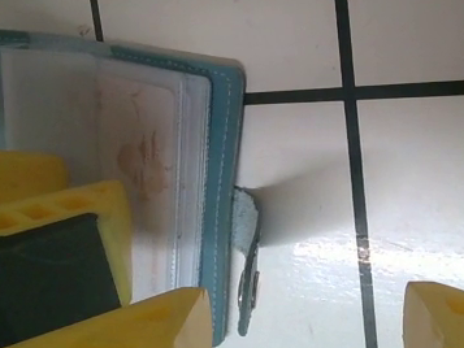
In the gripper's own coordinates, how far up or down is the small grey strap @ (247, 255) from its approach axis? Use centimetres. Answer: It's 4.6 cm down in the gripper's frame.
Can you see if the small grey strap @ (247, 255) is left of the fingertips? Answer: Yes
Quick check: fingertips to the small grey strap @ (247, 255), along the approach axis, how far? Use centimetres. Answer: Still 6.9 cm.
